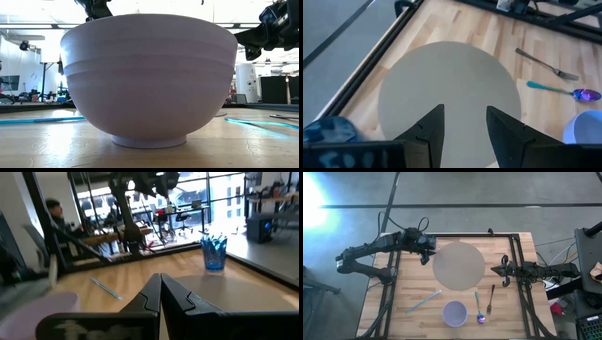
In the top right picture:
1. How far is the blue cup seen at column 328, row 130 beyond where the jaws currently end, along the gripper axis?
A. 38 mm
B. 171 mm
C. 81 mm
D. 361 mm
B.
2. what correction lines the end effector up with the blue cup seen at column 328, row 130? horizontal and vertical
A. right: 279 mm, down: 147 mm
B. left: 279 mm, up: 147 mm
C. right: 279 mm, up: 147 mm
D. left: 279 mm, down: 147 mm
D.
